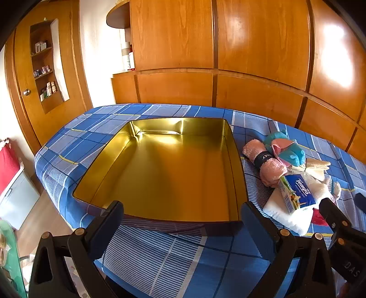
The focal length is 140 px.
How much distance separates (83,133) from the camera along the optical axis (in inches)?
17.94

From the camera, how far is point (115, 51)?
90.2 cm

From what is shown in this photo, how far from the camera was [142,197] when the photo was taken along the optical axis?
23.8cm

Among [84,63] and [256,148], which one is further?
[84,63]

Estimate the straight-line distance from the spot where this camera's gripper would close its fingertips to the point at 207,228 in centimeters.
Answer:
6.3

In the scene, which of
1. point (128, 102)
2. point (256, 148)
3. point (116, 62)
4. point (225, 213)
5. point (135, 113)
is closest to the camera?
point (225, 213)

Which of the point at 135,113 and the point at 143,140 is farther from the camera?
the point at 135,113

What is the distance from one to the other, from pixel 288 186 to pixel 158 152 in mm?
282

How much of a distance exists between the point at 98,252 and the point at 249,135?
0.41m

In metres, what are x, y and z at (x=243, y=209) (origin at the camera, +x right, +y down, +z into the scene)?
(0.049, 0.040, 0.100)

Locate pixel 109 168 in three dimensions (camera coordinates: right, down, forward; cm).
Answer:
(-16.7, 1.9, 29.4)

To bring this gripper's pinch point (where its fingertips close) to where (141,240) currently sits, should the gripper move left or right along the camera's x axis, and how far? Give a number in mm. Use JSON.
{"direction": "left", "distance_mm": 59}

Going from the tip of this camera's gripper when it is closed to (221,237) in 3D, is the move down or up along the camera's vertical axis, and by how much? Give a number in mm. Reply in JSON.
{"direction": "down", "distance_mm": 77}

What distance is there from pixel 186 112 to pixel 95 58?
148.5cm

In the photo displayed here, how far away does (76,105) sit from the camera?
1.30 metres

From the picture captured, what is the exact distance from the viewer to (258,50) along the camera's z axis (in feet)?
1.07

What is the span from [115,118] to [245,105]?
20.85 inches

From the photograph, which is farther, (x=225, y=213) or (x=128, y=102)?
(x=128, y=102)

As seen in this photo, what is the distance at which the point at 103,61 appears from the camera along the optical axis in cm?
104.8

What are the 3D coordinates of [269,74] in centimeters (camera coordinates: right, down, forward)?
(31.7, -31.2, 36.8)

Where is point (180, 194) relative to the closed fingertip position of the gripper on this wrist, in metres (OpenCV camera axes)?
(-0.002, 0.025, 0.110)

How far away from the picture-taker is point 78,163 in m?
0.30

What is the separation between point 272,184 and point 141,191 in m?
0.25

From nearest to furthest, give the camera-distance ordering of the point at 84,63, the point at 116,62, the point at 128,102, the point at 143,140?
the point at 143,140 → the point at 128,102 → the point at 116,62 → the point at 84,63

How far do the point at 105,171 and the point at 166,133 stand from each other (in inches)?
7.63

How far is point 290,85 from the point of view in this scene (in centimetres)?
35.3

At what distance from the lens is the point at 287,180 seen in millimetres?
189
